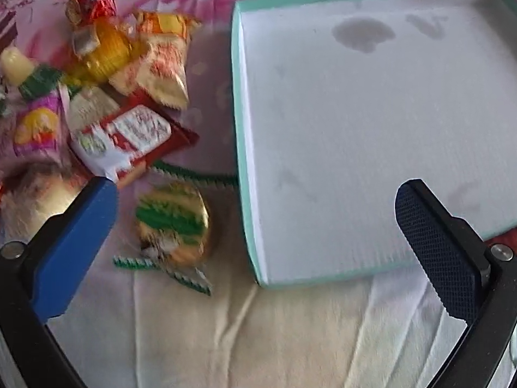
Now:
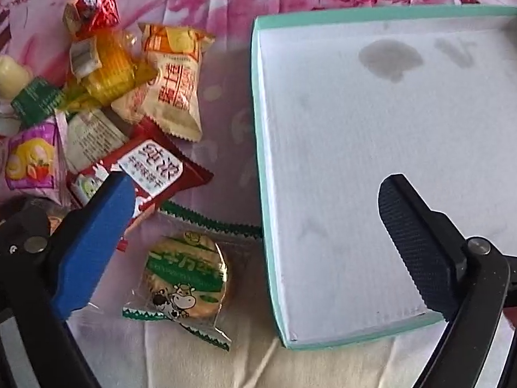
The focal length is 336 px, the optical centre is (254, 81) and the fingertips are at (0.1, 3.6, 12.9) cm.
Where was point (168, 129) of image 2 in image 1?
[159, 99]
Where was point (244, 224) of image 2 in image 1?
[225, 174]
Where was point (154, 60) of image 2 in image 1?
[146, 39]
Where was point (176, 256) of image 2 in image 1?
[163, 203]
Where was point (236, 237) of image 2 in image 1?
[217, 188]
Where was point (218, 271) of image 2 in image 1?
[200, 215]
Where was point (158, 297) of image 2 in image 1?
[145, 243]
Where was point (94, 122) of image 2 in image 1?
[93, 98]
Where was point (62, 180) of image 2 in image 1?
[64, 143]
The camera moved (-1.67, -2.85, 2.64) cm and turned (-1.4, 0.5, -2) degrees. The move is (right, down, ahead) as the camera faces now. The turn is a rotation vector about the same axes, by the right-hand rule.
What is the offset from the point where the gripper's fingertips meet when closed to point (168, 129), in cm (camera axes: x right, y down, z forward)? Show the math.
Match in image 1: (159, 99)
Lens distortion: small
With the camera's turn undone = (159, 99) rotated by (1.4, -0.5, 2) degrees = (155, 87)
Shift in y = 87 − 129 = -42 px
Pixels from centre = 87 − 81 = 6 px
Depth = (focal length × move down − pixels from centre × move ahead) / shift = (336 × (-2.85) − 6 × 2.64) / (-42) = (-957.6 − 15.84) / (-42) = -973.44 / (-42) = 23.2 cm
Right of the camera ≈ -6.1 cm
Down from the camera ≈ 3.4 cm
From the fingertips = (right, down, depth) − fingertips = (-6.1, 3.4, 23.2) − (0.1, 3.6, 12.9) = (-6.2, -0.2, 10.3) cm
Is that point where the fingertips would close? no
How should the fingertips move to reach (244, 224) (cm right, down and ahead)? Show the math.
Match in image 1: (225, 174)
Lens distortion: too large to triangulate
Estimated depth ≈ 17.6 cm
Right of the camera ≈ -0.5 cm
Down from the camera ≈ 7.9 cm
From the fingertips = (right, down, depth) − fingertips = (-0.5, 7.9, 17.6) − (0.1, 3.6, 12.9) = (-0.6, 4.3, 4.7) cm
Is that point where the fingertips would close? no
